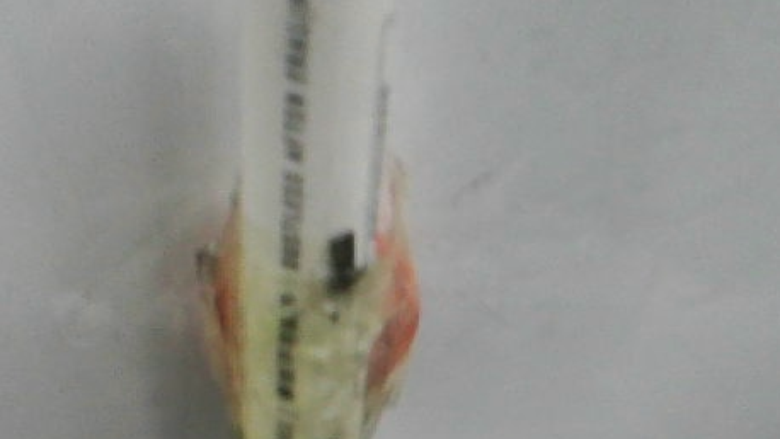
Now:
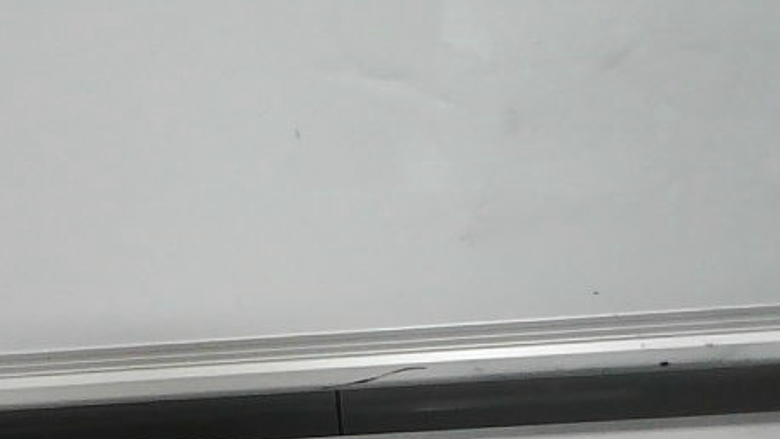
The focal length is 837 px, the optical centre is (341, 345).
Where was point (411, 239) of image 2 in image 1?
out of view
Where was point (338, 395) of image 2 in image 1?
out of view
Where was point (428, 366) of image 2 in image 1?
out of view
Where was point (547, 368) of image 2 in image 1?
out of view
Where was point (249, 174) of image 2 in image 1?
out of view
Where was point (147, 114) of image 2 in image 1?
out of view
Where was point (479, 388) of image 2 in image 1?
out of view
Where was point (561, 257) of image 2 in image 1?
out of view
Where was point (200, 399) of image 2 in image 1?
out of view
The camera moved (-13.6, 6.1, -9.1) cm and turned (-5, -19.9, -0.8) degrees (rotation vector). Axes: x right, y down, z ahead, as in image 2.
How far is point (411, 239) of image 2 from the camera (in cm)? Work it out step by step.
Match in image 1: out of view, so can't triangulate
Estimated depth: about 23.5 cm
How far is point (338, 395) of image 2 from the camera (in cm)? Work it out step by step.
Match in image 1: out of view, so can't triangulate
Estimated depth: about 27.0 cm
